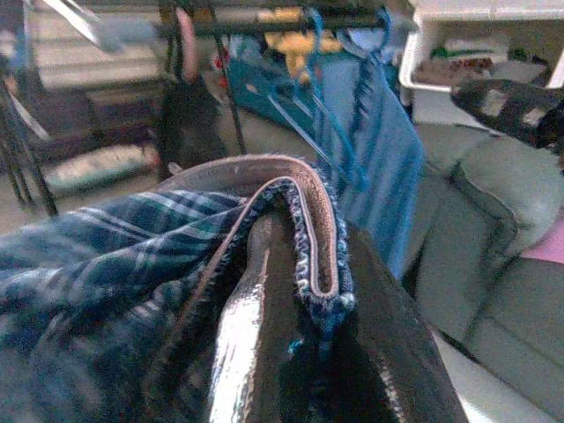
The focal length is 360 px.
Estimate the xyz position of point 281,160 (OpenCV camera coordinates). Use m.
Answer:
(-0.001, -0.013, 0.095)

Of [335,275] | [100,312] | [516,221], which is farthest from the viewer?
[516,221]

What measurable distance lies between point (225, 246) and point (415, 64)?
1.011 m

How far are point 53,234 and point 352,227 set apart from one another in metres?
0.077

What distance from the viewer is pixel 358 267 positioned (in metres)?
0.067

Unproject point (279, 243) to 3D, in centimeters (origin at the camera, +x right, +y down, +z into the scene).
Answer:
(-0.1, 0.6, 7.0)

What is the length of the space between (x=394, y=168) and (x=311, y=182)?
0.528 m

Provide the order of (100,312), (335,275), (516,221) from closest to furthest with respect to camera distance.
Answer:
1. (335,275)
2. (100,312)
3. (516,221)

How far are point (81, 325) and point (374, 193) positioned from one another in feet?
1.919

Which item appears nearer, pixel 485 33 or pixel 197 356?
pixel 197 356

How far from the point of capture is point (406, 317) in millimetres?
61

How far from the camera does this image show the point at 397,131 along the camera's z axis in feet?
1.858

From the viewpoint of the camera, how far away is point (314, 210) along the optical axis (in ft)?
0.238

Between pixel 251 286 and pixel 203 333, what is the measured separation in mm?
31

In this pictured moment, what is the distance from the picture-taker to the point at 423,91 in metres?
0.944

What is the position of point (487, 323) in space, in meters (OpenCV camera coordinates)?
(0.485, 0.272, 0.859)

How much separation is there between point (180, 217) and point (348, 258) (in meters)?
0.056

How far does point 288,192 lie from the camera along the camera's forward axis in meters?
0.080

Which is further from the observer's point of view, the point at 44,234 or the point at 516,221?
the point at 516,221

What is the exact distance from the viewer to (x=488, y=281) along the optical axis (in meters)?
0.829

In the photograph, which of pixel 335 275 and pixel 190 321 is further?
pixel 190 321

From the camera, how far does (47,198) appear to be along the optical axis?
0.770 m

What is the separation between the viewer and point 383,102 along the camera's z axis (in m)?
0.592
